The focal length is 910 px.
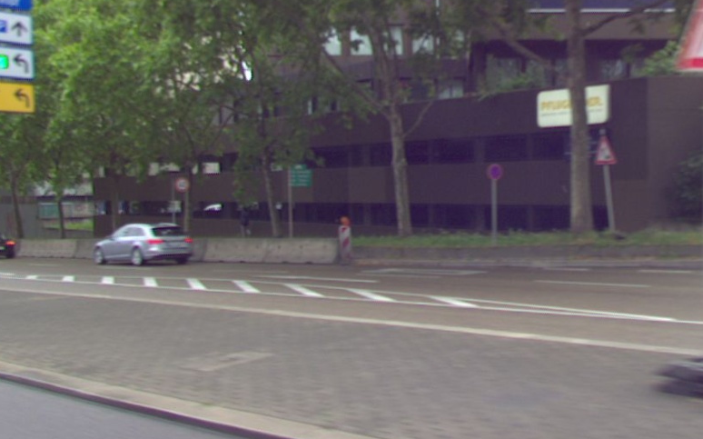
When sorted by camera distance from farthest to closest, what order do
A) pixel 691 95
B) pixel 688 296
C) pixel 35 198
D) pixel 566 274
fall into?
pixel 35 198, pixel 691 95, pixel 566 274, pixel 688 296

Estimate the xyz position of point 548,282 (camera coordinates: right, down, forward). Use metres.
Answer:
(4.22, 1.30, 18.89)

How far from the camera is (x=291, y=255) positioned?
1230 inches

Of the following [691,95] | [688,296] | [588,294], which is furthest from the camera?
[691,95]

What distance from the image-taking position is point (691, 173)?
28355 millimetres

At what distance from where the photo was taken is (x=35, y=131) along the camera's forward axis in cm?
5124

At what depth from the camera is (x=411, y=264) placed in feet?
89.5

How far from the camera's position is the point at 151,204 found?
71271 millimetres

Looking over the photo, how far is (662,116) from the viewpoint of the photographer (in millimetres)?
28749

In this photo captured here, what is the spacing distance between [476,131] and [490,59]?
4.91 meters

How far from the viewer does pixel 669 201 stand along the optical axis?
28.8 m

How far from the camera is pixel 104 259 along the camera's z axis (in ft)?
112

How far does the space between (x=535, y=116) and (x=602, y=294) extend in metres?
18.8

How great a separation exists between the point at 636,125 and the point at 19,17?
1993cm

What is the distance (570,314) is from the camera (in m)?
11.8

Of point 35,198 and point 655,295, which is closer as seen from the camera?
point 655,295

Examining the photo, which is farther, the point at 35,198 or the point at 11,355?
the point at 35,198

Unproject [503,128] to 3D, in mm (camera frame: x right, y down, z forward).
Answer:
(5893, -3380, 34217)

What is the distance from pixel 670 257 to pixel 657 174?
26.3ft

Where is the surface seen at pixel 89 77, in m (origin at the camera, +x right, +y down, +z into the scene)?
(-8.89, -4.80, 33.50)

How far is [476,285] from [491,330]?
779 centimetres

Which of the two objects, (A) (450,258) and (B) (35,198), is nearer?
(A) (450,258)

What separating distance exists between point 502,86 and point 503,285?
59.8 ft
